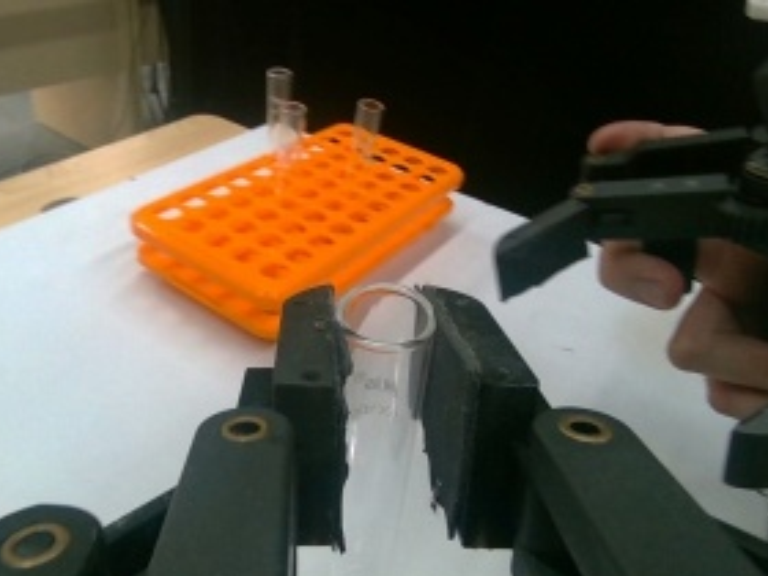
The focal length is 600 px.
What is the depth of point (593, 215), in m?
0.21
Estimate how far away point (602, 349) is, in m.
0.39
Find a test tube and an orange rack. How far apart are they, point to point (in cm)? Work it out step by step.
Test tube: pixel (385, 314), depth ≈ 11.0 cm
Orange rack: pixel (275, 229), depth ≈ 37.7 cm
Offset in the image plane ≈ 7.2 cm
Depth offset = 37.7 − 11.0 = 26.7 cm
Total distance = √(offset in the image plane² + depth offset²) = √(7.2² + 26.7²) = 27.7 cm
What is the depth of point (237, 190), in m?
0.41
